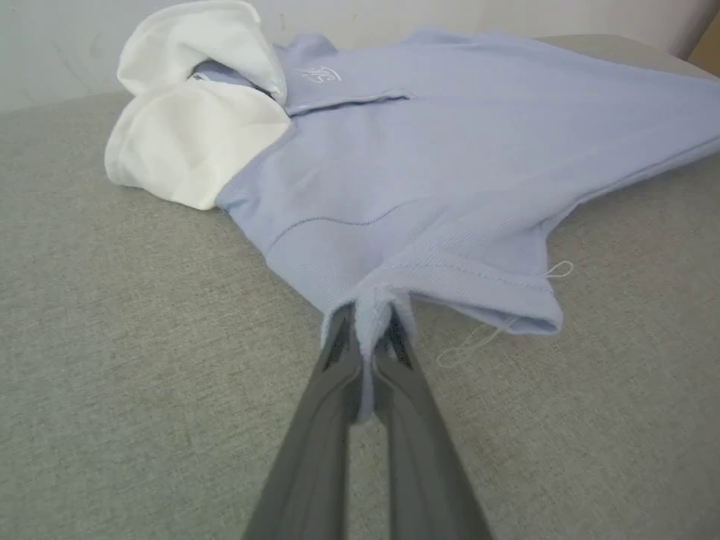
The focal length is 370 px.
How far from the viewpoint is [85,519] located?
140mm

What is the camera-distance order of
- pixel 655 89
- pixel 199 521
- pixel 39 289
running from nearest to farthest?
pixel 199 521, pixel 39 289, pixel 655 89

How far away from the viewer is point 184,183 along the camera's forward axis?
0.219 meters

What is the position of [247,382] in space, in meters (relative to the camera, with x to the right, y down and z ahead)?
(-0.050, 0.049, 0.167)

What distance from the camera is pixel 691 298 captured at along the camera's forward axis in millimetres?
217

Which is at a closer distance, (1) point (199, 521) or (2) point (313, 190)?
(1) point (199, 521)

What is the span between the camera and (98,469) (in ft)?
0.484

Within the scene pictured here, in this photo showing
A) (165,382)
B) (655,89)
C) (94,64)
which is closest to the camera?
(165,382)

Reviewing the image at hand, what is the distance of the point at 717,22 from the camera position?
0.774 metres

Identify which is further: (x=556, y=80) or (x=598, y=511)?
(x=556, y=80)

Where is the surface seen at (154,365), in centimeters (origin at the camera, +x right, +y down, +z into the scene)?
(-9.1, 4.3, 16.9)

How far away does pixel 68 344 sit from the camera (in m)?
0.175

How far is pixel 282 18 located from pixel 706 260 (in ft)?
1.752

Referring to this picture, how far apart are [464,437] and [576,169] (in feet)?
0.625

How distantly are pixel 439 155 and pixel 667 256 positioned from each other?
166 millimetres

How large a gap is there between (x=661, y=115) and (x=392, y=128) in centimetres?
22.2

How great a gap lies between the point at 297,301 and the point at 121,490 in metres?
0.101

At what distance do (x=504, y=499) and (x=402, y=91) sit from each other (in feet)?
0.947

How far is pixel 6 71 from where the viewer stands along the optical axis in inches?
15.79

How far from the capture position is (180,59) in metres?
0.257

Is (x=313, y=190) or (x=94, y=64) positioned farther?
(x=94, y=64)

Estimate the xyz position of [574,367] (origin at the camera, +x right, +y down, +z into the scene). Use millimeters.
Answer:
(112, 51, 187)

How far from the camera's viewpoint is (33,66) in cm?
40.9
